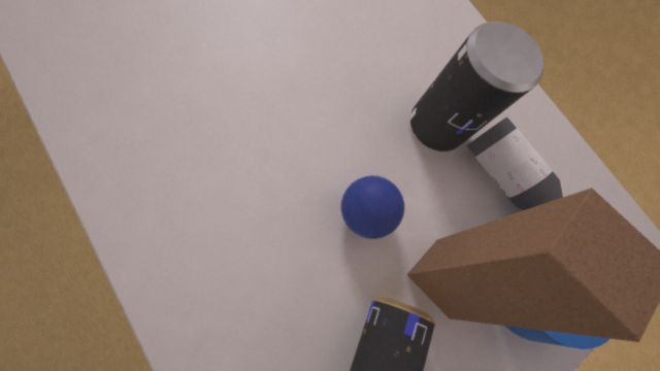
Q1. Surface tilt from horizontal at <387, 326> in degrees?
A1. ~39°

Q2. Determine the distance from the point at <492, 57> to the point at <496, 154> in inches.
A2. ~4.3 inches

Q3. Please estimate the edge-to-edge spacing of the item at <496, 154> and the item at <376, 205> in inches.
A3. ~4.1 inches

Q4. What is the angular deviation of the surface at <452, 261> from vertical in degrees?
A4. ~0°

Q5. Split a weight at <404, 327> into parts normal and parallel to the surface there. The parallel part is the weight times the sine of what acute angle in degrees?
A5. ~11°

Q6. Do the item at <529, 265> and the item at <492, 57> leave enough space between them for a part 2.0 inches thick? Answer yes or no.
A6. yes

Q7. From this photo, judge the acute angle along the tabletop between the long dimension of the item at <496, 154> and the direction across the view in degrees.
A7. ~55°

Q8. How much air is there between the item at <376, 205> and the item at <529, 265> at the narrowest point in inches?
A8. ~1.6 inches

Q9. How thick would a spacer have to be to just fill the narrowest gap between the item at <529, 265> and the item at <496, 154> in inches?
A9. ~3.2 inches

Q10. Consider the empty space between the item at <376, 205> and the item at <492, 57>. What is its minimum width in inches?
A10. ~2.9 inches

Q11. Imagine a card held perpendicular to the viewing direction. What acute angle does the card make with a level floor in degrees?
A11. ~21°

